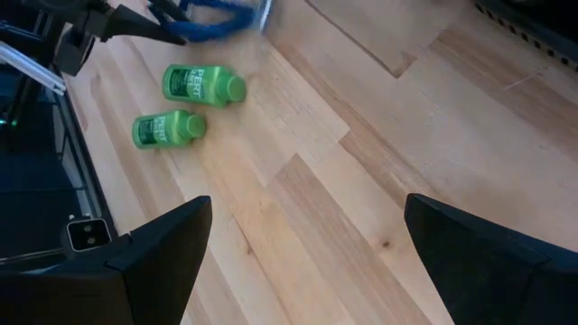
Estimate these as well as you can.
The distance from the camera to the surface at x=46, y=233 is two thousand one hundred eleven millimetres.
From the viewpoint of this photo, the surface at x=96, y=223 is three hundred eighty-two millimetres away.
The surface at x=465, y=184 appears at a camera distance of one hundred sixty-five millimetres.
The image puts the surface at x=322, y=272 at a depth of two hundred nine millimetres.
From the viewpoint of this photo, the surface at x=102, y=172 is four hundred twenty-three millimetres away.
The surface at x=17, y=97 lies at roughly six hundred twenty-four millimetres from the camera.
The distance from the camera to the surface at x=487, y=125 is one hundred sixty-one millimetres.
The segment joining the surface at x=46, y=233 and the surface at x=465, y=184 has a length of two thousand seven hundred twenty-seven millimetres.
